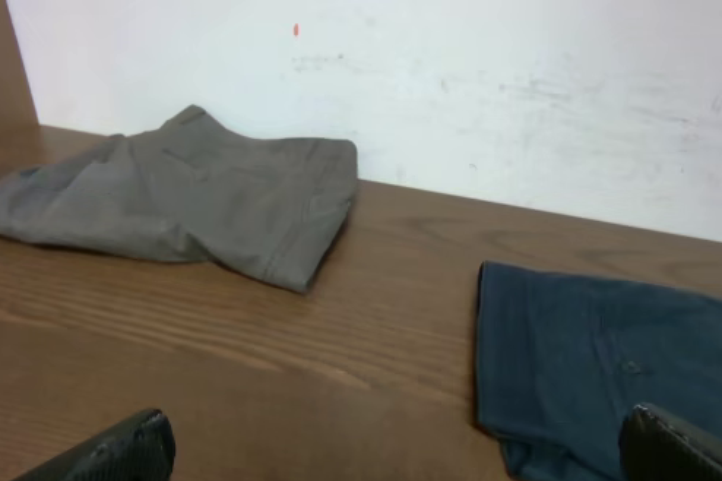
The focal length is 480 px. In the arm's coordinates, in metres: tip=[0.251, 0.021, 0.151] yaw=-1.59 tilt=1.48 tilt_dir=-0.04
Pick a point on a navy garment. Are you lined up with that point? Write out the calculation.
Navy garment: at (594, 344)
Spot straight below the gripper: below the picture
Error right in the picture ≈ 0.177 m
Error up in the picture ≈ 0.216 m
Picture right, in the arm's axes = (cos(yaw), sin(yaw)) = (cos(-1.59), sin(-1.59)) = (-0.019, -1.000)
Picture up, in the arm's axes = (-sin(yaw), cos(yaw)) = (1.000, -0.019)
Move = error right × picture right + error up × picture up = 0.177 × (-0.019, -1.000) + 0.216 × (1.000, -0.019) = (0.213, -0.181) m
Goal = tip + move = (0.251, 0.021) + (0.213, -0.181) = (0.464, -0.160) m
Distance to move = √(0.213² + (-0.181)²) = 0.280 m
Lined up (within 0.02 m)? 0.280 ≥ 0.02, so no
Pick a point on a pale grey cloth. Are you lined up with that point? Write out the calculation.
Pale grey cloth: at (184, 192)
Spot straight below the gripper: below the picture
Error right in the picture ≈ -0.190 m
Error up in the picture ≈ 0.369 m
Picture right, in the arm's axes = (cos(yaw), sin(yaw)) = (cos(-1.59), sin(-1.59)) = (-0.019, -1.000)
Picture up, in the arm's axes = (-sin(yaw), cos(yaw)) = (1.000, -0.019)
Move = error right × picture right + error up × picture up = -0.190 × (-0.019, -1.000) + 0.369 × (1.000, -0.019) = (0.373, 0.183) m
Goal = tip + move = (0.251, 0.021) + (0.373, 0.183) = (0.624, 0.204) m
Distance to move = √(0.373² + 0.183²) = 0.415 m
Lined up (within 0.02 m)? 0.415 ≥ 0.02, so no
